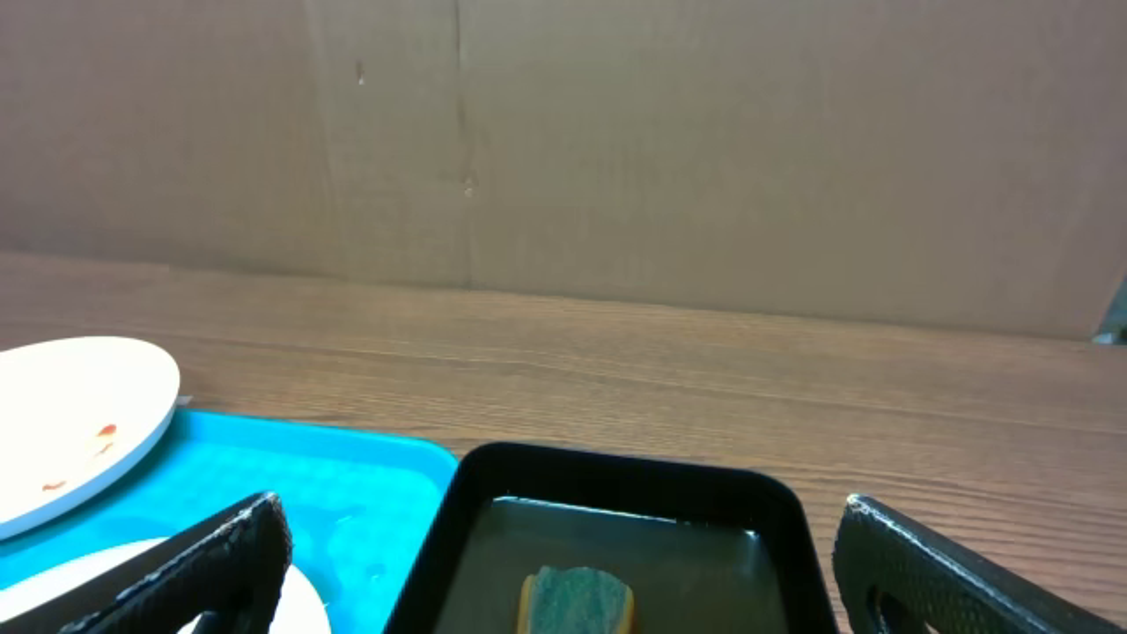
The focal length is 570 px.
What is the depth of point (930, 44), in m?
0.491
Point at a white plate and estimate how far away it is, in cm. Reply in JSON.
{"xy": [88, 386], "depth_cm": 41.1}
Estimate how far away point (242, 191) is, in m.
0.643
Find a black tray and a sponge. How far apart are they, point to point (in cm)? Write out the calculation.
Black tray: at (691, 529), depth: about 33.2 cm
Sponge: at (576, 601), depth: about 25.5 cm
Offset in the image plane: about 6.9 cm
Depth offset = 33.2 - 25.5 = 7.7 cm
Distance = sqrt(offset in the image plane^2 + depth offset^2) = sqrt(6.9^2 + 7.7^2) = 10.3 cm
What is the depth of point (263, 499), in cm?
9.0
